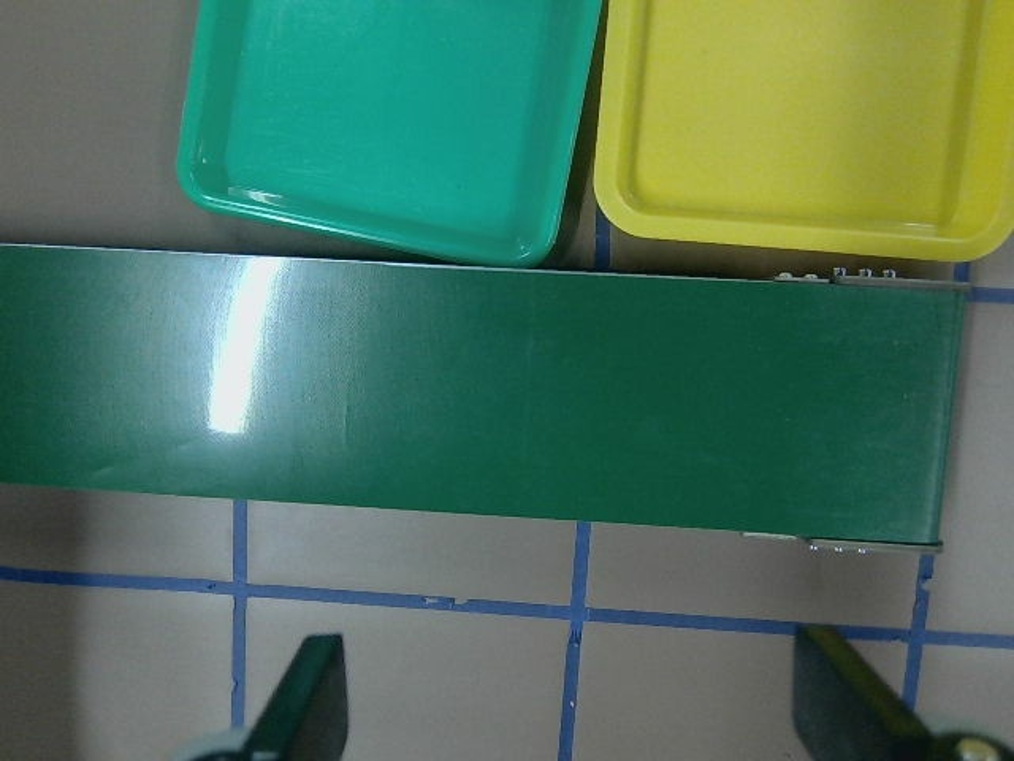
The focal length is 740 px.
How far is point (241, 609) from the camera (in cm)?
54.0
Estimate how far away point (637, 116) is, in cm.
48.2
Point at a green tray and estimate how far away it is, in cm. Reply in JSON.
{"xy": [409, 126], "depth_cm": 49.3}
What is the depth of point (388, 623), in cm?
53.5
